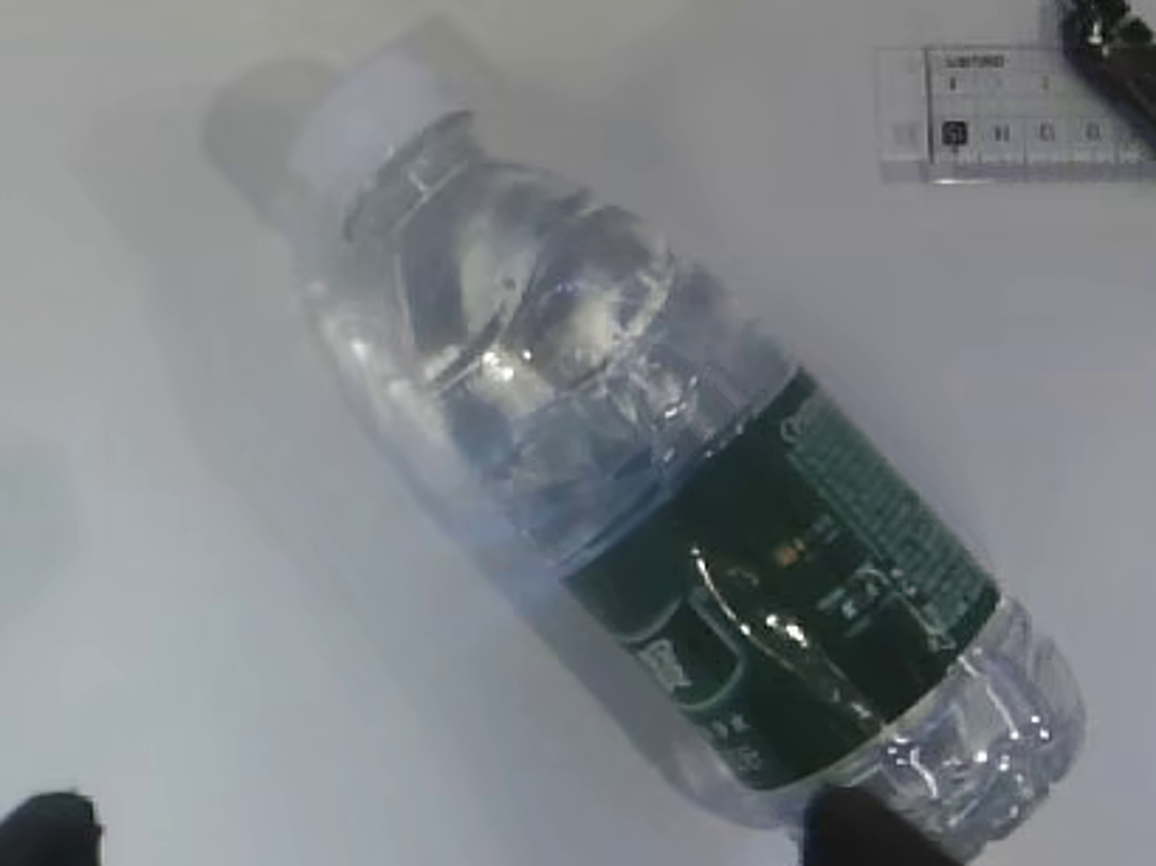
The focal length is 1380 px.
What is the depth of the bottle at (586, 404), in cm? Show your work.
True span ≈ 17.7 cm
Edge pixels: (291, 141), (1036, 806)
Span in the image = √((1036 - 291)² + (806 - 141)²) = 999 px
Depth = focal length × true span / span in the image = 1380 × 17.7 / 999 = 24.5 cm
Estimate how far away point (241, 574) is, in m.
0.285
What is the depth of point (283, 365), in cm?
28.8
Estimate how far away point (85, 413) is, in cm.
28.4
